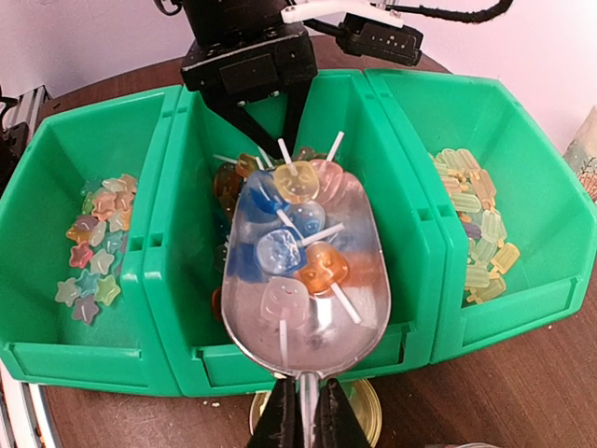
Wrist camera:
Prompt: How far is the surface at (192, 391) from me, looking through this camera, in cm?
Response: 12.6 centimeters.

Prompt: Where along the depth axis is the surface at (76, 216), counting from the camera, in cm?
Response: 21.3 centimeters.

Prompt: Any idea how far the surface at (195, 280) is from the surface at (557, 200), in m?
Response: 0.222 meters.

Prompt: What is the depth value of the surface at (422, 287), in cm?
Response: 12.5 centimeters.

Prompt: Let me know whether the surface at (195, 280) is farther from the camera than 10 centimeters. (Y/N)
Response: Y.

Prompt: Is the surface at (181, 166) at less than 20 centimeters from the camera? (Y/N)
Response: Y.

